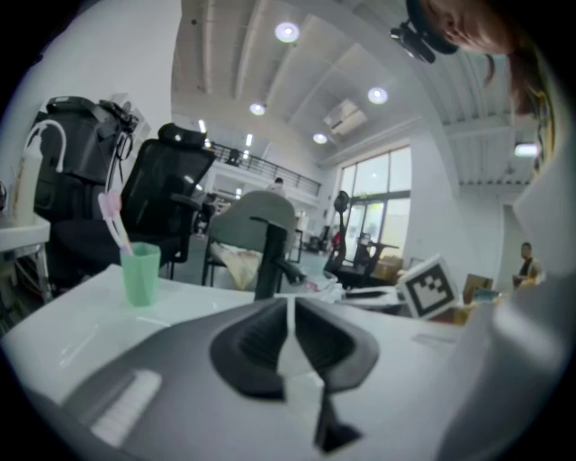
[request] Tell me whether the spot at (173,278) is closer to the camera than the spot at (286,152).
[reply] yes
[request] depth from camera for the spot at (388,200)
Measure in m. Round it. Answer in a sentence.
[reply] It's 3.8 meters away.
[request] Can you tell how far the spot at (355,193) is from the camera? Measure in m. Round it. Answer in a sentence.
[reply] The camera is 5.1 meters from the spot at (355,193).
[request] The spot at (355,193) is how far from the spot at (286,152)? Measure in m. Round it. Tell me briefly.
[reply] roughly 3.5 meters
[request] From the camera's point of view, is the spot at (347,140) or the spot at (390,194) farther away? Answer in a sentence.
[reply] My answer is the spot at (347,140).
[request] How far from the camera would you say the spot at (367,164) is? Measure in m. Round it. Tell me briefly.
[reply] Estimated at 4.7 meters.
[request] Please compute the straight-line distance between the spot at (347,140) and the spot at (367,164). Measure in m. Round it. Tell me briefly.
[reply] About 1.3 meters, straight-line.
